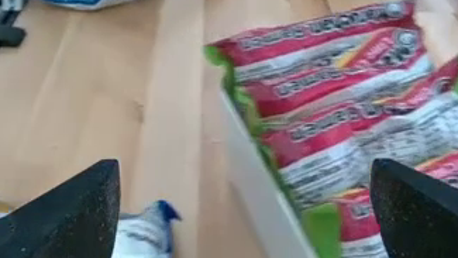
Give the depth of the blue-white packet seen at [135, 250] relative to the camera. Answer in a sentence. The blue-white packet seen at [135, 250] lies at roughly 235 mm from the camera.
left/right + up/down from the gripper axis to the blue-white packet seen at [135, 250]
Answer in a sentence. The gripper is lined up with the blue-white packet seen at [135, 250] once it moves 47 mm to the left and 101 mm down.
